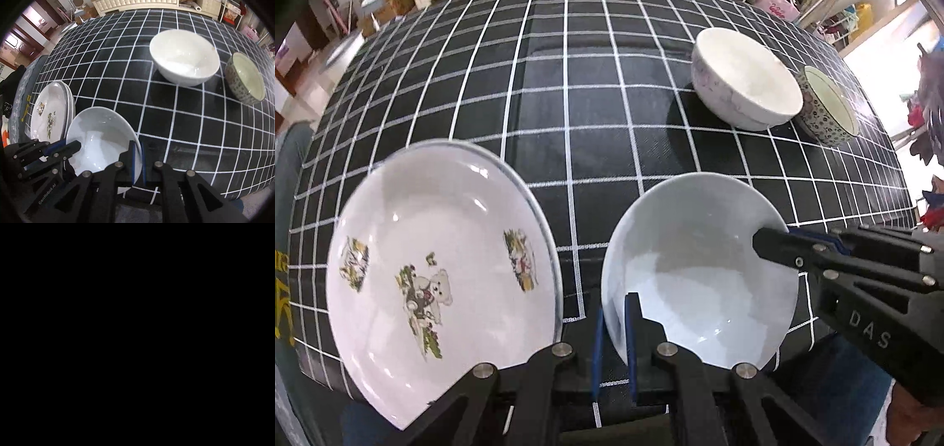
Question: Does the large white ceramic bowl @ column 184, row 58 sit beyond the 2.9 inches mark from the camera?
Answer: yes

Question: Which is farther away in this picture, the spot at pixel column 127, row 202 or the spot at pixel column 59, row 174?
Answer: the spot at pixel column 127, row 202

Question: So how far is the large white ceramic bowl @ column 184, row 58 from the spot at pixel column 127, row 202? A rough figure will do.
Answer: about 11 inches

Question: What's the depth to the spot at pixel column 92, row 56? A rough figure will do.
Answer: about 8 inches

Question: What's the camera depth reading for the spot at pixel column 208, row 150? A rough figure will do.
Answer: about 5 inches

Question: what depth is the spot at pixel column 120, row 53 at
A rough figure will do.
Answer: about 8 inches

